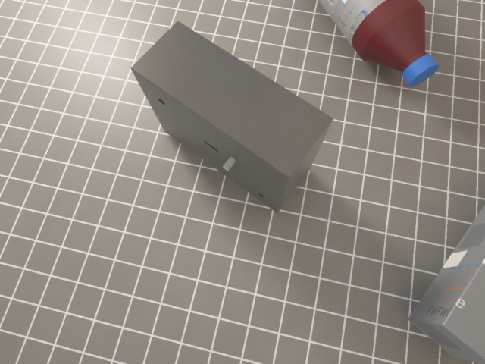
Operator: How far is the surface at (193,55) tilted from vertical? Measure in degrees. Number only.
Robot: 90
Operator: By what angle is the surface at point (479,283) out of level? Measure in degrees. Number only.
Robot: 0
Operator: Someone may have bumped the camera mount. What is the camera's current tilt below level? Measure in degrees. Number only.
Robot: 72
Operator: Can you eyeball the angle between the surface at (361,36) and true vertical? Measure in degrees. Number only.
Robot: 13
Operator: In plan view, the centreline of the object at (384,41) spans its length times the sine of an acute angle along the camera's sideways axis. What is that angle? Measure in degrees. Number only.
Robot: 22
